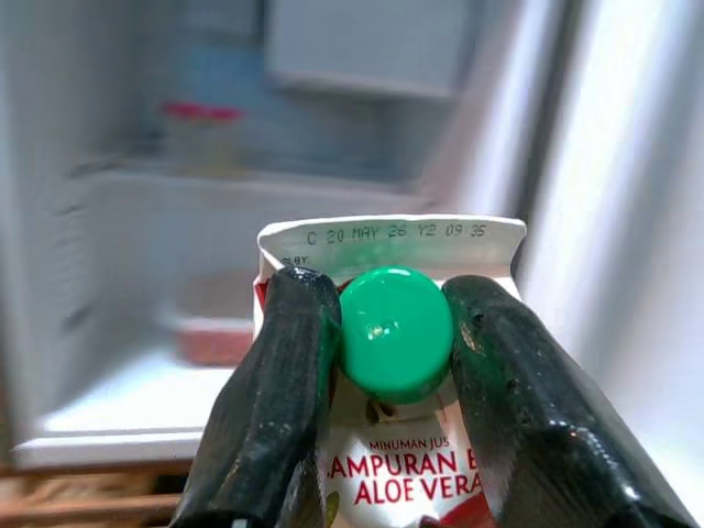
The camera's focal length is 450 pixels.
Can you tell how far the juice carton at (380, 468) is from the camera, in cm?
9.3 cm
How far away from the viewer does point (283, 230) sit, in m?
0.105 m
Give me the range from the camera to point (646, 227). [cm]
26.6 cm
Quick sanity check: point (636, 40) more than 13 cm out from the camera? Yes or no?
yes
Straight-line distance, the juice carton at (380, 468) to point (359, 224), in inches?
2.1 in
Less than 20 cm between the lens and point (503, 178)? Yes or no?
no
